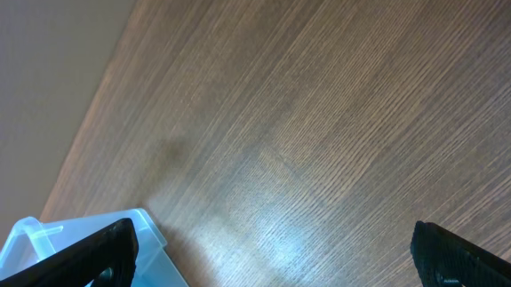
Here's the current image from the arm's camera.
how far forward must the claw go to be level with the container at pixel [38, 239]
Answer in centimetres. About 13.7 cm
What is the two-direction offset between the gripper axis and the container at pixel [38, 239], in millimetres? Left: 241 mm, down: 147 mm
